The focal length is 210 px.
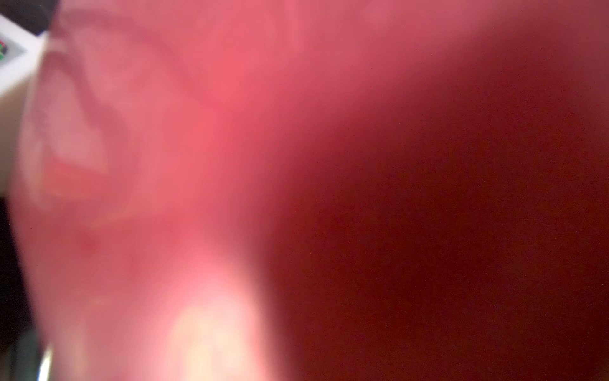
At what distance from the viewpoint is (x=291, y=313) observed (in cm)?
2.1
